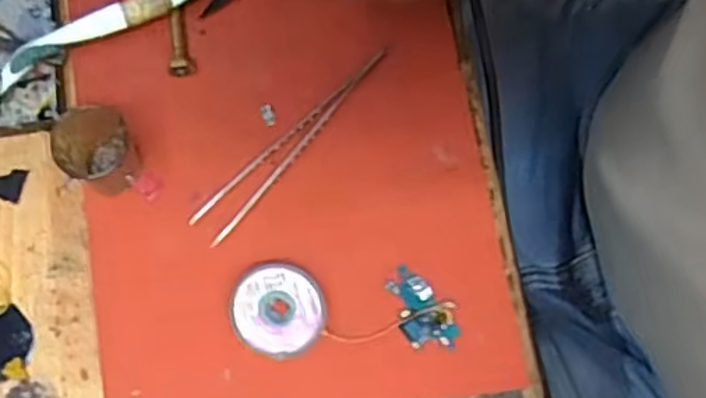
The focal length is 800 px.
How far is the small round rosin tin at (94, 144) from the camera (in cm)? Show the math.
Edges: (50, 151), (138, 151)
Real size across the view: about 4.4 cm
Size in the image = 138 - 50 = 88 px
Distance = focal length * real size / size in the image = 800 * 4.4 / 88 = 40.0 cm
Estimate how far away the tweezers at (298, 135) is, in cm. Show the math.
Edges: (188, 224), (385, 50)
Real size across the view: about 13.6 cm
Size in the image = sqrt((385 - 188)^2 + (224 - 50)^2) = 263 px
Distance = focal length * real size / size in the image = 800 * 13.6 / 263 = 41.4 cm
